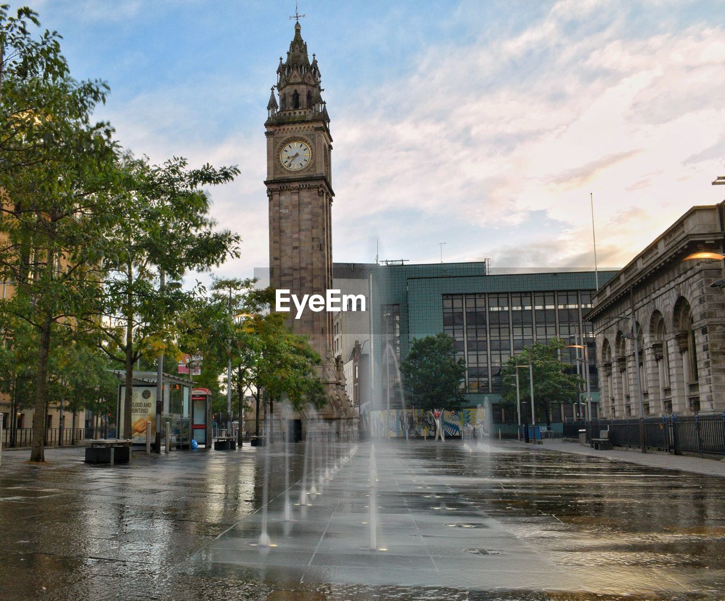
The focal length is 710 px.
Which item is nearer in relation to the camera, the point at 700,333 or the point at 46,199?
the point at 46,199

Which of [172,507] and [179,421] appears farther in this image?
[179,421]

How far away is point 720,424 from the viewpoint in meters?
28.7

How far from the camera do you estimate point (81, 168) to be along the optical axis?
12836 millimetres

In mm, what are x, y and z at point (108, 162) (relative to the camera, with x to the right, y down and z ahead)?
(-5421, -2937, 15164)

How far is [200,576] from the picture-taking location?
6.46 metres

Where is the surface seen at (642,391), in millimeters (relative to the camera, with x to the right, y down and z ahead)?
(19017, 6153, 48250)

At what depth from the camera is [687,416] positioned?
32.9 meters

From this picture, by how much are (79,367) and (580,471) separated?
26056 mm

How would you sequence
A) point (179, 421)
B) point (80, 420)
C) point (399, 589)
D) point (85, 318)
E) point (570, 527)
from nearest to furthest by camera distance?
point (399, 589) < point (570, 527) < point (85, 318) < point (179, 421) < point (80, 420)

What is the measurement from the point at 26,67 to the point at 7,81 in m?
2.23

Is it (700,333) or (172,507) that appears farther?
(700,333)

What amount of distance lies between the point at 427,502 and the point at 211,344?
42.6 feet

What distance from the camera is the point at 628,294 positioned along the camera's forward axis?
163ft

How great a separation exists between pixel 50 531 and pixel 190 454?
904 inches

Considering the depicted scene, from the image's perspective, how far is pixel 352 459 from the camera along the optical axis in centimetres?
2905

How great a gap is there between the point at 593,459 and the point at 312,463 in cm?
1310

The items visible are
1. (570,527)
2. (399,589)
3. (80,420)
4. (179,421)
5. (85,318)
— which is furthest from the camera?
(80,420)

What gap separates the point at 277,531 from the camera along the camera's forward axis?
9102 mm

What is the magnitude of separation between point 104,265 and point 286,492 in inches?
357

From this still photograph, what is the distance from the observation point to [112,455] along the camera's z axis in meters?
22.2

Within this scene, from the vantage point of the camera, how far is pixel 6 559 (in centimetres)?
699

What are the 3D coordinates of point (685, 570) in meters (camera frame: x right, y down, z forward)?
(3.17, 2.65, 6.99)
